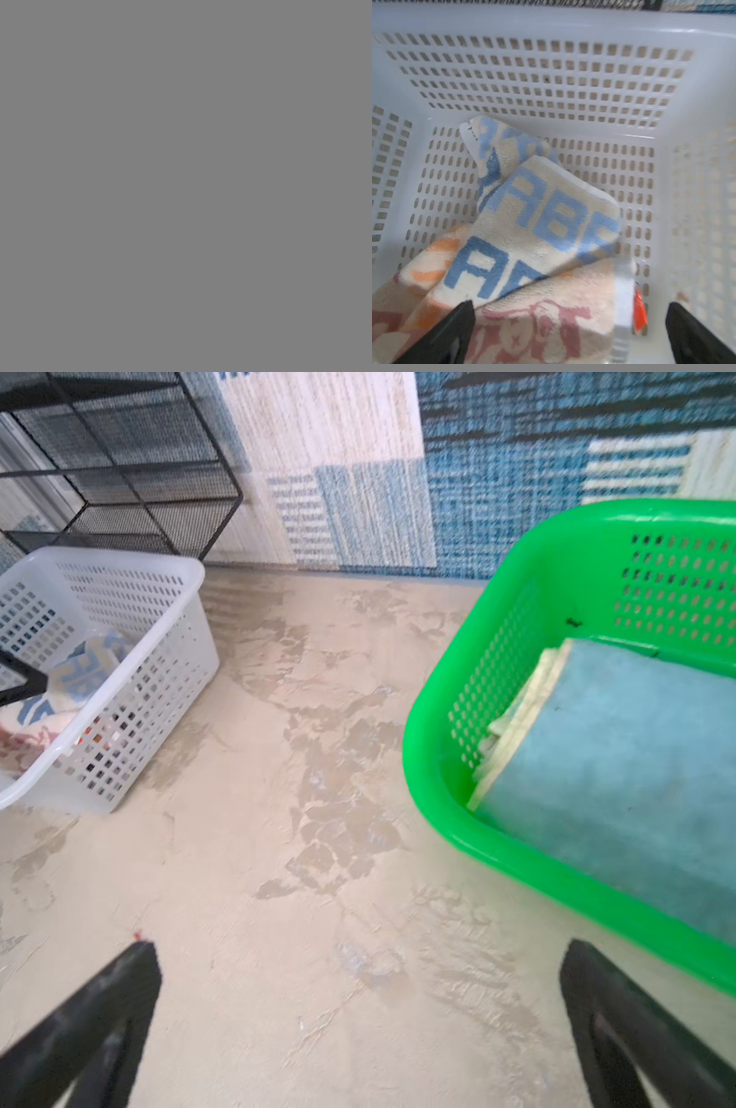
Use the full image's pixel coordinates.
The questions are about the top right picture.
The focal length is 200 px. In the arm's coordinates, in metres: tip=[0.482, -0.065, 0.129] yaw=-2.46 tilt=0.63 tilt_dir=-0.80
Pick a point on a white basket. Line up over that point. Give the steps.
White basket: pixel (574, 19)
Going straight down, the gripper lands at: (574, 261)
Offset right in the picture ≈ 0.004 m
Offset up in the picture ≈ 0.155 m
Picture right, in the arm's axes = (cos(yaw), sin(yaw)) = (cos(-2.46), sin(-2.46)) = (-0.777, -0.630)
Picture up, in the arm's axes = (-sin(yaw), cos(yaw)) = (0.630, -0.777)
Move = offset right × picture right + offset up × picture up = 0.004 × (-0.777, -0.630) + 0.155 × (0.630, -0.777) = (0.095, -0.123) m
Goal = tip + move = (0.482, -0.065) + (0.095, -0.123) = (0.577, -0.188) m
Length of the move = √(0.095² + (-0.123)²) = 0.155 m
Lined up to begin with (within 0.02 m)? 0.155 ≥ 0.02, so no
